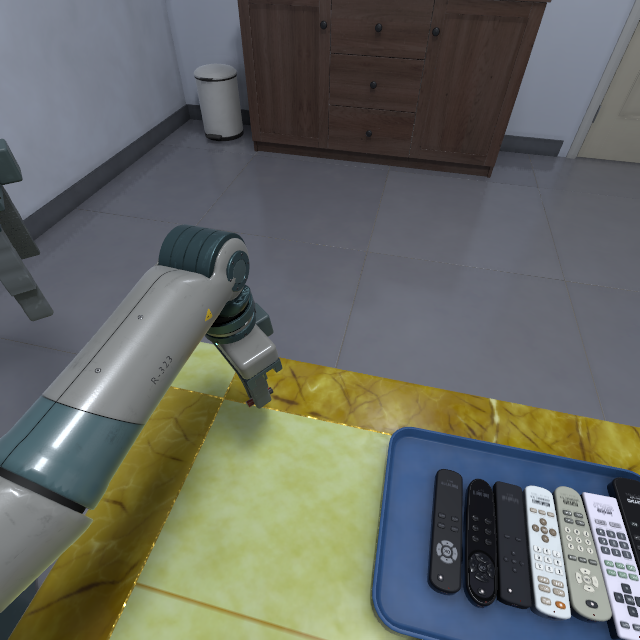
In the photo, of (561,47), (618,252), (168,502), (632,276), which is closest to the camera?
(168,502)

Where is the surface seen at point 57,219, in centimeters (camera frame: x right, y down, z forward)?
(-122.1, -46.7, 189.7)

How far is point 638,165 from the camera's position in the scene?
239.2 centimetres

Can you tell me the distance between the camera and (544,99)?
2.287 m

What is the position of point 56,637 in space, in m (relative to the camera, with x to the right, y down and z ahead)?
(-0.303, 0.365, 0.469)

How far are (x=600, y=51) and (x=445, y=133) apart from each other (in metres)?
0.872

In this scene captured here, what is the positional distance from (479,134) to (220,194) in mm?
1374

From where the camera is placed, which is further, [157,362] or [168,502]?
[168,502]

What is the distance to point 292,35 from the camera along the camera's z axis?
6.557 feet

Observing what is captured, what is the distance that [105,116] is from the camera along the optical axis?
2.092m

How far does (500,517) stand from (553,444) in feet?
0.571

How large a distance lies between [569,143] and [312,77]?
5.106ft

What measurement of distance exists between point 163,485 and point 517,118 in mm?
2668

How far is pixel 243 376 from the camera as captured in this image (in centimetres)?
45.1

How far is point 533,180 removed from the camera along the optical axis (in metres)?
2.246

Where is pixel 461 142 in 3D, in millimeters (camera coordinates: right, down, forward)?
(748, -938, 2156)

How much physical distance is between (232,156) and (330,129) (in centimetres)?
60.7

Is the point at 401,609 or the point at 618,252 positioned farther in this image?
the point at 618,252

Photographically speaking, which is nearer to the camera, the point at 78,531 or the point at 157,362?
the point at 78,531

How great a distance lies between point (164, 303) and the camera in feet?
1.098

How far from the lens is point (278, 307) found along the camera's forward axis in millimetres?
1513

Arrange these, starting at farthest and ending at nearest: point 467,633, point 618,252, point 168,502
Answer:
point 618,252 → point 168,502 → point 467,633

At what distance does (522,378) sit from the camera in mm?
1294
